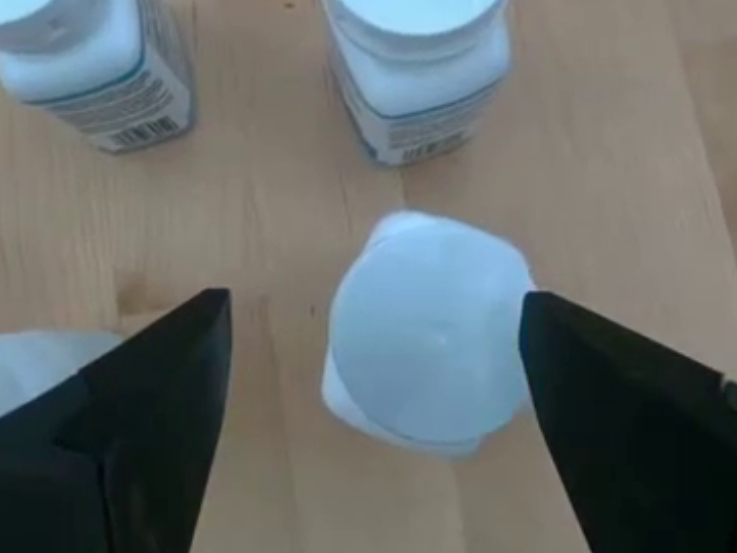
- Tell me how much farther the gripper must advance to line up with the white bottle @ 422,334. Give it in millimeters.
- About 6 mm.
